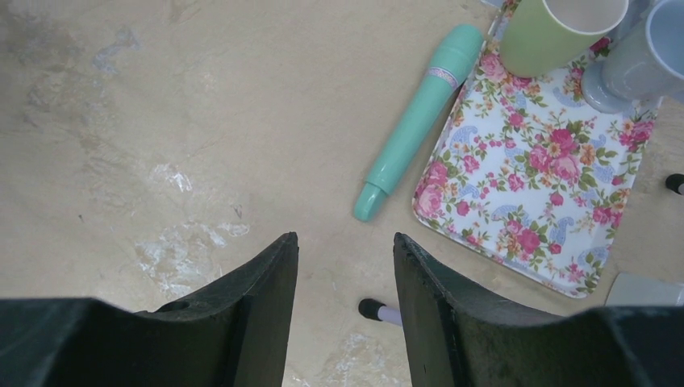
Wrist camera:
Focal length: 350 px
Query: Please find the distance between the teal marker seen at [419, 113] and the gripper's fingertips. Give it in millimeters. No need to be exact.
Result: 249 millimeters
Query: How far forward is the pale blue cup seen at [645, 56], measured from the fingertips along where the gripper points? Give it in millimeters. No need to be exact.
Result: 229 millimeters
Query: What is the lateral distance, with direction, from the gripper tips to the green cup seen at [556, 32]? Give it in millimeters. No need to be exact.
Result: right by 187 millimeters
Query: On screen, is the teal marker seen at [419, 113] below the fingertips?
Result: no
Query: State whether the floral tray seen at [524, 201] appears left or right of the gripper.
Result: right
